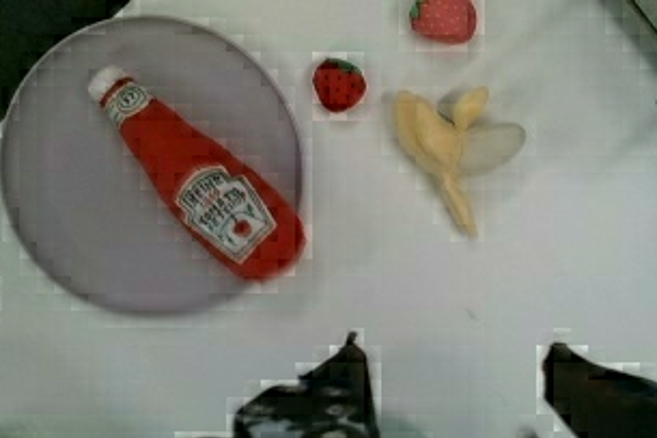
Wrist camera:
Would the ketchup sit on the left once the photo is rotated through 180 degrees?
No.
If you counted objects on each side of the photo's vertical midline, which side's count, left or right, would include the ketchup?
Left.
